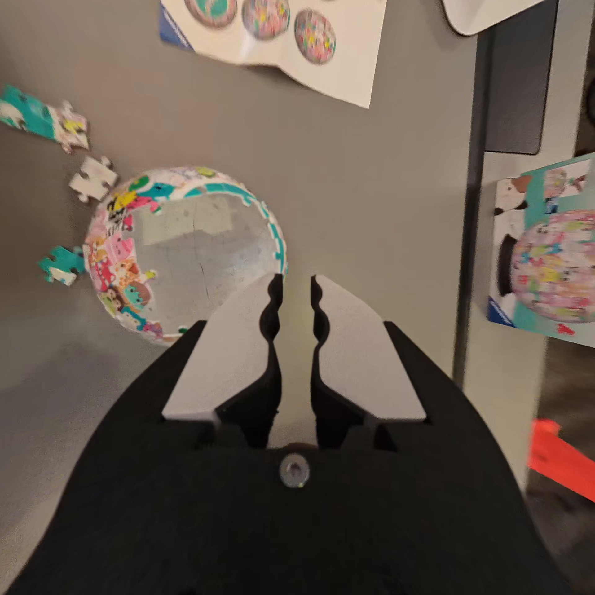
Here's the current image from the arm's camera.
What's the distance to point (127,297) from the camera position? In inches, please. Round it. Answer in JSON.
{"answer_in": 5}
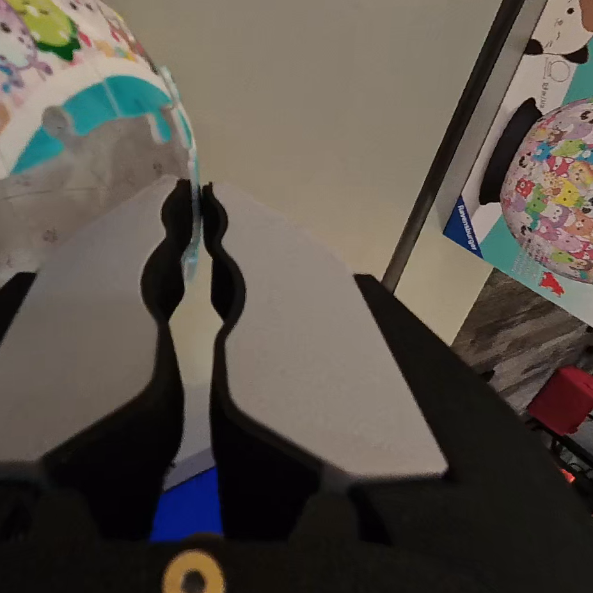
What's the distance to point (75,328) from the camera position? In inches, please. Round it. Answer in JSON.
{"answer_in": 3}
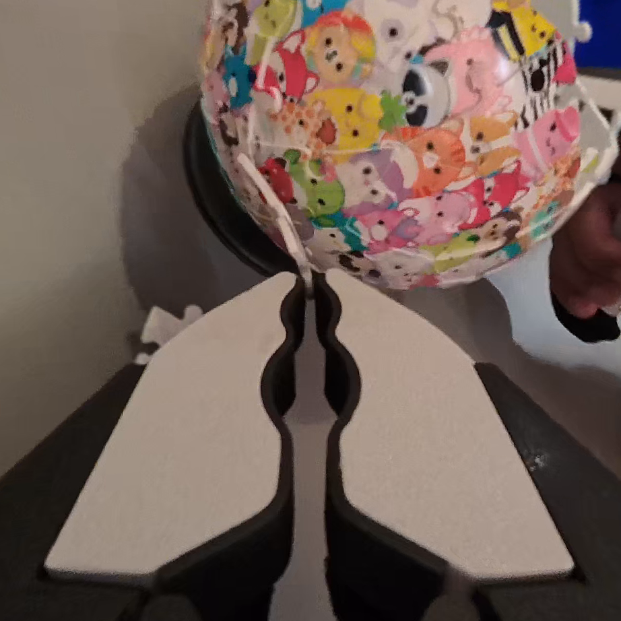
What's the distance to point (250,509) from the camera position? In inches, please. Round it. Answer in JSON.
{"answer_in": 3}
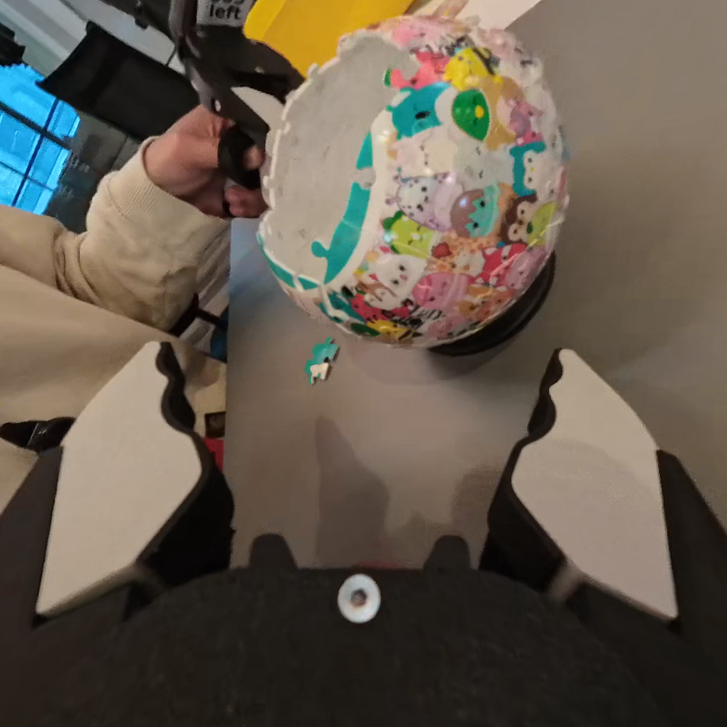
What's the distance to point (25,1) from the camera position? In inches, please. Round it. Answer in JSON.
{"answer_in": 133}
